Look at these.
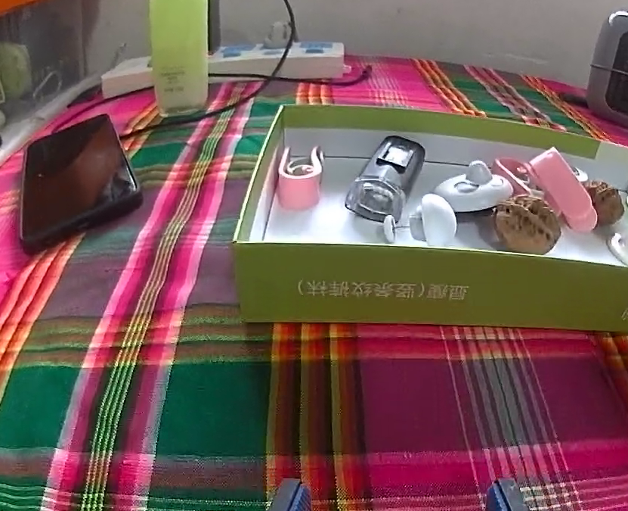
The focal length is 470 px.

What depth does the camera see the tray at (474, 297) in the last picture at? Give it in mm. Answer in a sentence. The range from the camera to the tray at (474, 297) in the last picture is 158 millimeters.
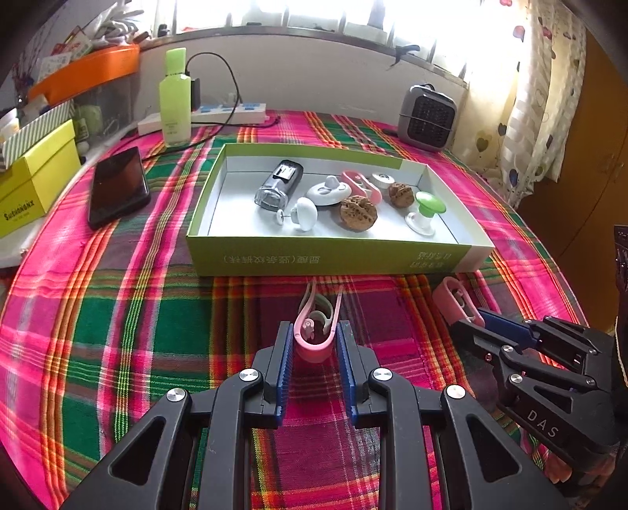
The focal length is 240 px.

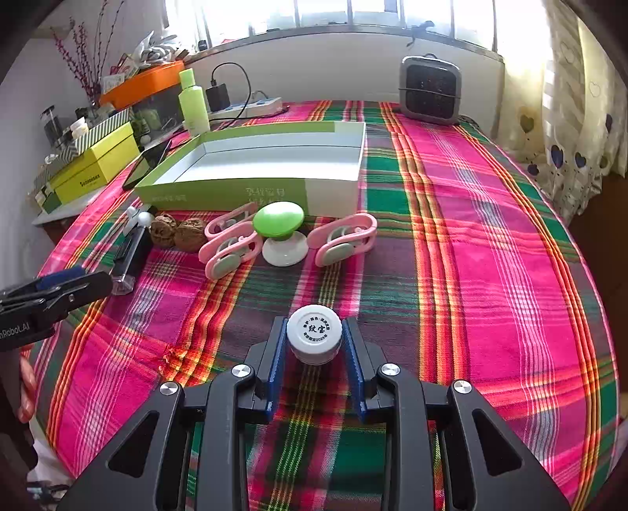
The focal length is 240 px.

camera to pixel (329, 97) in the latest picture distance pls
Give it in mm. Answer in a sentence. The estimated depth of pixel (329, 97) in the latest picture from the camera is 553 millimeters.
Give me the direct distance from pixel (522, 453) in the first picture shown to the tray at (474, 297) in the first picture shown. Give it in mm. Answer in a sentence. The actual distance between pixel (522, 453) in the first picture shown and the tray at (474, 297) in the first picture shown is close to 57 millimeters.
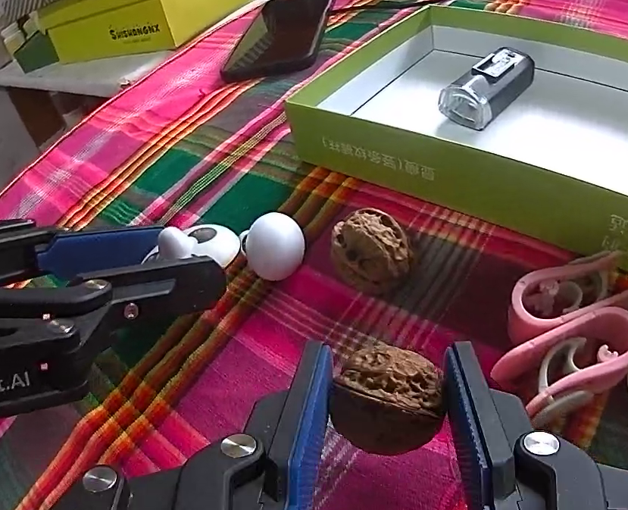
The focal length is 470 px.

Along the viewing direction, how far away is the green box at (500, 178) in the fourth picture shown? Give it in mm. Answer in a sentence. In camera coordinates, the green box at (500, 178) in the fourth picture shown has a depth of 158 millimeters.
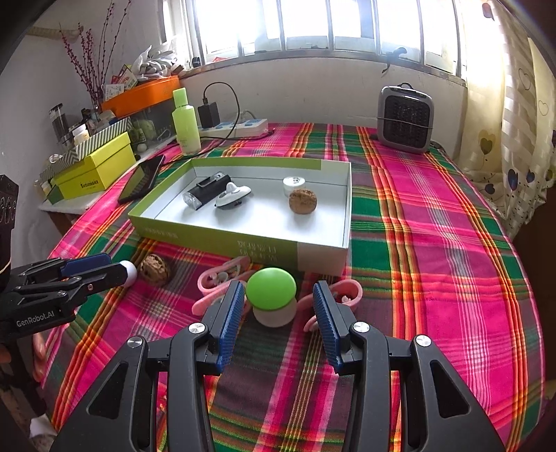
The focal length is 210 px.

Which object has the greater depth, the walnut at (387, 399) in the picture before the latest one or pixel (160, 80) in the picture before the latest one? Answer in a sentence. Between the walnut at (387, 399) in the picture before the latest one and pixel (160, 80) in the picture before the latest one, the object deeper in the scene is pixel (160, 80) in the picture before the latest one.
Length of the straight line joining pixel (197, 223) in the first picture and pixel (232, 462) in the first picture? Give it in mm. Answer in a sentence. The estimated distance from pixel (232, 462) in the first picture to pixel (197, 223) in the first picture is 134 millimeters.
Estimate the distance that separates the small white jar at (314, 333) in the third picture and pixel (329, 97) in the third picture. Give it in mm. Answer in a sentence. From the small white jar at (314, 333) in the third picture to pixel (329, 97) in the third picture it is 664 millimeters.
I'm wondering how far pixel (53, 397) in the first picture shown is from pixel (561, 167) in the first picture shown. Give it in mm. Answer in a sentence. The straight-line distance between pixel (561, 167) in the first picture shown and pixel (53, 397) in the first picture shown is 259 millimeters.
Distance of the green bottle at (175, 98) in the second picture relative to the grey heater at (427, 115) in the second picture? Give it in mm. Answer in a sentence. The grey heater at (427, 115) in the second picture and the green bottle at (175, 98) in the second picture are 440 millimeters apart.
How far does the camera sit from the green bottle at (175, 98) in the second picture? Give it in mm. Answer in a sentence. Seen from the camera, the green bottle at (175, 98) in the second picture lies at a depth of 231 millimeters.
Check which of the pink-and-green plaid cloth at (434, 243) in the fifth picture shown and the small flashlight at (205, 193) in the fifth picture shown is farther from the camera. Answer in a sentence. Of the pink-and-green plaid cloth at (434, 243) in the fifth picture shown and the small flashlight at (205, 193) in the fifth picture shown, the more remote from the camera is the small flashlight.
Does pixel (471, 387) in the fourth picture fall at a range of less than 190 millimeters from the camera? Yes
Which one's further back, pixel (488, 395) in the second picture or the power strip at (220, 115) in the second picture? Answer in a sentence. Comparing the power strip at (220, 115) in the second picture and pixel (488, 395) in the second picture, the more distant object is the power strip at (220, 115) in the second picture.
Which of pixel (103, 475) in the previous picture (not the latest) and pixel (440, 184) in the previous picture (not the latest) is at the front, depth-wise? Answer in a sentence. Comparing pixel (103, 475) in the previous picture (not the latest) with pixel (440, 184) in the previous picture (not the latest), the nearer to the camera is pixel (103, 475) in the previous picture (not the latest).
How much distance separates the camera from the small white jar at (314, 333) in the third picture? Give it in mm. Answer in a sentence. The distance between the lens and the small white jar at (314, 333) in the third picture is 110 millimeters.
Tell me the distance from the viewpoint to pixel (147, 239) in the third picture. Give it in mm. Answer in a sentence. The distance between the camera and pixel (147, 239) in the third picture comes out to 187 millimeters.
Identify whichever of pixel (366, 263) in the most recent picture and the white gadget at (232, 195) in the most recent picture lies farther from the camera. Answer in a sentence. From the camera's viewpoint, the farther of pixel (366, 263) in the most recent picture and the white gadget at (232, 195) in the most recent picture is the white gadget at (232, 195) in the most recent picture.
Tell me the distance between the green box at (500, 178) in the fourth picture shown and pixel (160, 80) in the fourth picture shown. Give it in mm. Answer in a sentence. Going straight from the green box at (500, 178) in the fourth picture shown to pixel (160, 80) in the fourth picture shown covers 332 millimeters.
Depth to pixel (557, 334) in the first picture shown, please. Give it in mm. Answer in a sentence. Pixel (557, 334) in the first picture shown sits 166 millimeters from the camera.
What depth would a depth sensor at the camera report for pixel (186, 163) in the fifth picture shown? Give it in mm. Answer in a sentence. Looking through the camera, pixel (186, 163) in the fifth picture shown is about 298 millimeters away.
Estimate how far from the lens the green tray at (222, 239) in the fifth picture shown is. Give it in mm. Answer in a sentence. The depth of the green tray at (222, 239) in the fifth picture shown is 178 millimeters.
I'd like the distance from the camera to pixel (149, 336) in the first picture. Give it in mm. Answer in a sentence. From the lens, pixel (149, 336) in the first picture is about 171 millimeters away.
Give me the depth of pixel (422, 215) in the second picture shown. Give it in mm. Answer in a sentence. Pixel (422, 215) in the second picture shown appears at a camera distance of 212 millimeters.
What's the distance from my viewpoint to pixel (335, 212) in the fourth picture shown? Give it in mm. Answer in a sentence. From the lens, pixel (335, 212) in the fourth picture shown is about 207 millimeters away.
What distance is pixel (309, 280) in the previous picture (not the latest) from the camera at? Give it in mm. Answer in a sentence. The distance from the camera to pixel (309, 280) in the previous picture (not the latest) is 185 millimeters.
